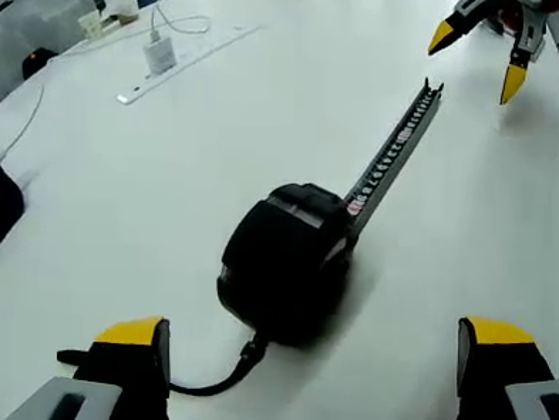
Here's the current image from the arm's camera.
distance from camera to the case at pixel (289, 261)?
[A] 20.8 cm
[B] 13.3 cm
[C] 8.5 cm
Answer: B
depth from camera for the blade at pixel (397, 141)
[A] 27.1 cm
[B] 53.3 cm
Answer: A
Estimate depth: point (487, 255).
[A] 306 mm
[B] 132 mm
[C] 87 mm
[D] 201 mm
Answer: D
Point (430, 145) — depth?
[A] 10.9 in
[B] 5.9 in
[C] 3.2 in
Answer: A
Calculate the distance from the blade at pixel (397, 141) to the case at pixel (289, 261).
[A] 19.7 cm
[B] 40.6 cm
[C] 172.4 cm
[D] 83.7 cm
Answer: A
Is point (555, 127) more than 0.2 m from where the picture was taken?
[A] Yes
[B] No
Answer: A
